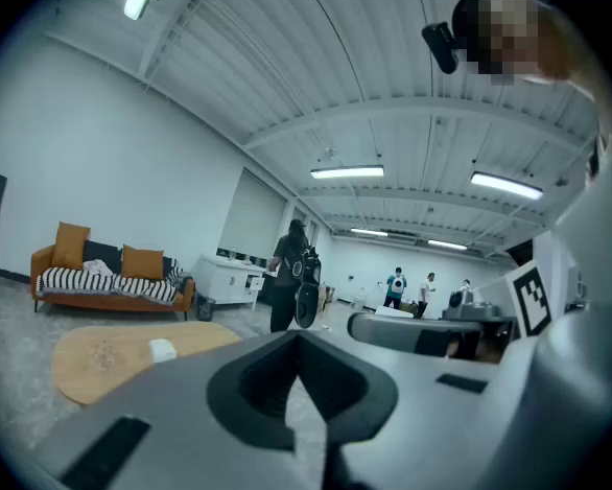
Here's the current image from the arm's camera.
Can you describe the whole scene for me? A fisheye camera looks past dark gripper jaws into a spacious room with pale walls and a white beamed ceiling with long lights. On the left, an orange-brown sofa with cushions and a striped cover sits behind a low wooden table, and a white cabinet stands along the wall. A person in dark clothes wearing a backpack-like device stands near the middle, with a few more people farther back.
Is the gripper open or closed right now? It looks partly open.
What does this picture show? It is a wide-angle view from a gripper-mounted camera of a large white-walled room with a sofa, a low wooden table and several people standing around.
Find the depth of point (442, 260). about 437 cm
Depth reading at the white box at (162, 350)? about 44 cm
Find the depth of point (280, 110). about 175 cm
